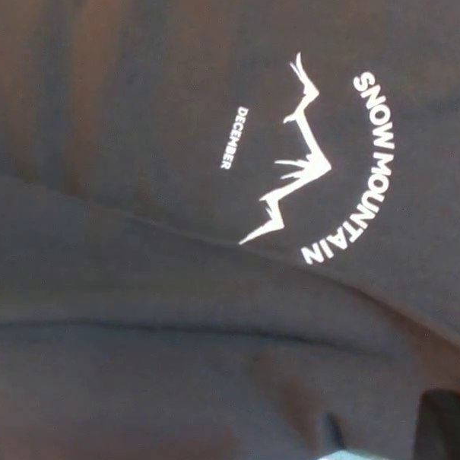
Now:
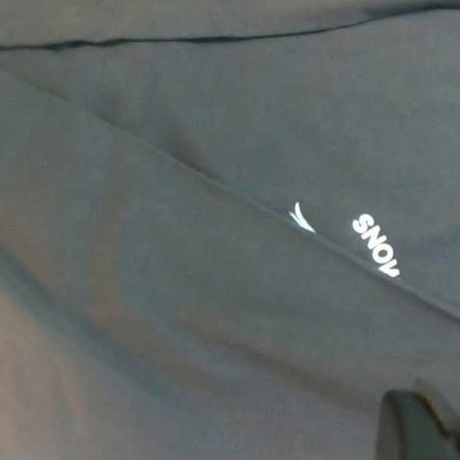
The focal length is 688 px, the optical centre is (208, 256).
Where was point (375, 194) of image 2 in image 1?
[379, 51]
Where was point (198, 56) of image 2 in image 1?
out of view
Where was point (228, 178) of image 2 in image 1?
[228, 17]
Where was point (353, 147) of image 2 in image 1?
out of view
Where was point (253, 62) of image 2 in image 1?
out of view
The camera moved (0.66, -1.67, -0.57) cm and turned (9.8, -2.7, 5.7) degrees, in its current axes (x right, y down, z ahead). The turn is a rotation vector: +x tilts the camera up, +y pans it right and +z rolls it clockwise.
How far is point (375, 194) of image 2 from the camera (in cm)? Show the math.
Same point in image 1: (379, 51)
Lens distortion: small
Without the rotation = (379, 51) rotated by (-9.8, 2.7, -5.7) degrees = (392, 155)
Parallax in y = 155 - 194 = -39 px
Pixels from centre = 155 - 256 = -101 px
Depth = (focal length * move down - pixels from centre * move ahead) / parallax = (688 * (-1.67) - (-101) * (-0.57)) / (-39) = (-1148.96 - 57.57) / (-39) = -1206.53 / (-39) = 30.9 cm
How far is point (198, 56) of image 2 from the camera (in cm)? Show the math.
Same point in image 1: out of view, so can't triangulate
Depth by eye: about 33.4 cm
